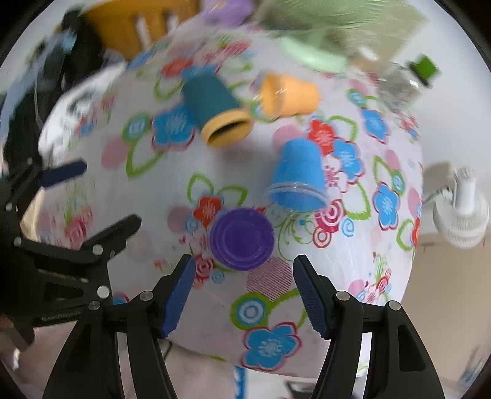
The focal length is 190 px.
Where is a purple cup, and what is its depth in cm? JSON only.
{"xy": [241, 238], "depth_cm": 15.7}
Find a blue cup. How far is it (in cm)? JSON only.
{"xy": [299, 178], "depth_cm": 18.1}
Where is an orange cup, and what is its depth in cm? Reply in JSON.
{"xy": [288, 95], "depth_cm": 20.8}
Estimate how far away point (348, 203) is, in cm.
25.5
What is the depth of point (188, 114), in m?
0.255
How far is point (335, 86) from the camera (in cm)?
29.7
